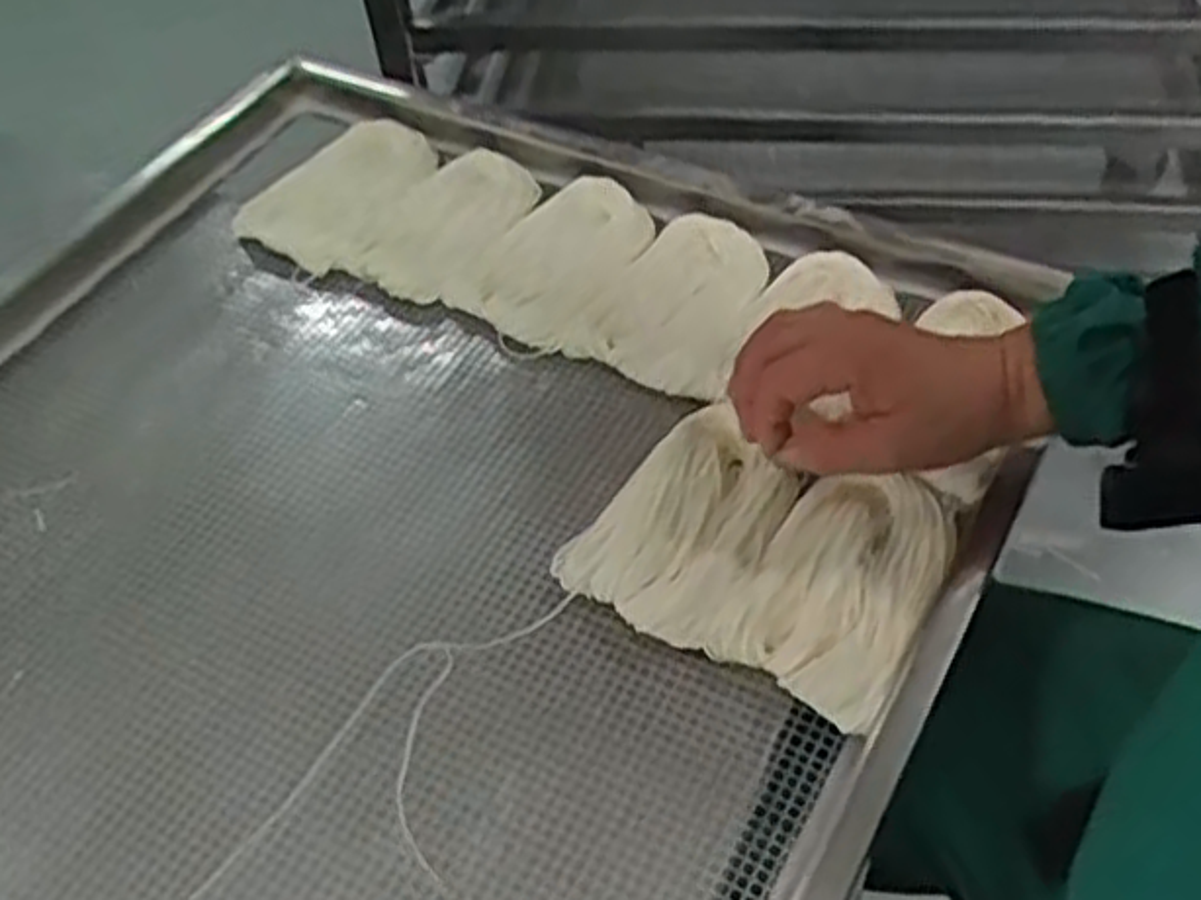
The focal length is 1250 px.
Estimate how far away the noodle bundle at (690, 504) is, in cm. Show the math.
Edges: (562, 587), (734, 415)
Actual span ~ 12.4 cm
Apparent span = sqrt((734 - 562)**2 + (587 - 415)**2) = 243 px
Depth = focal length * actual span / apparent span = 1250 * 12.4 / 243 = 63.8 cm
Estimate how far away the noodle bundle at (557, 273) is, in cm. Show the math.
Edges: (622, 186), (495, 330)
Actual span ~ 12.2 cm
Apparent span = sqrt((622 - 495)**2 + (330 - 186)**2) = 192 px
Depth = focal length * actual span / apparent span = 1250 * 12.2 / 192 = 79.4 cm
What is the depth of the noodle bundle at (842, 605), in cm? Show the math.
Edges: (899, 475), (791, 695)
Actual span ~ 11.8 cm
Apparent span = sqrt((899 - 791)**2 + (695 - 475)**2) = 245 px
Depth = focal length * actual span / apparent span = 1250 * 11.8 / 245 = 60.2 cm
